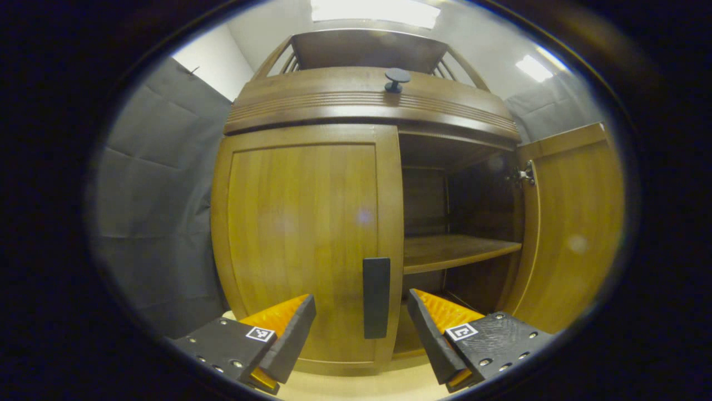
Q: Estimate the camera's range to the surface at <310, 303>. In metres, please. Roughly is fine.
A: 0.12 metres.
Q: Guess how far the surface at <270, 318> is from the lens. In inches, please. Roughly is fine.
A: 3 inches.
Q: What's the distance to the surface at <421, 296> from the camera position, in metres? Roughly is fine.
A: 0.12 metres.
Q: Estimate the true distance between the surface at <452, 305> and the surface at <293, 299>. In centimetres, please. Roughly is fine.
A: 12 centimetres.
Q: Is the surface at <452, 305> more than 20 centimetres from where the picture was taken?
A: No.
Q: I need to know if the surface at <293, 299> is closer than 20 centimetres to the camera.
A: Yes.
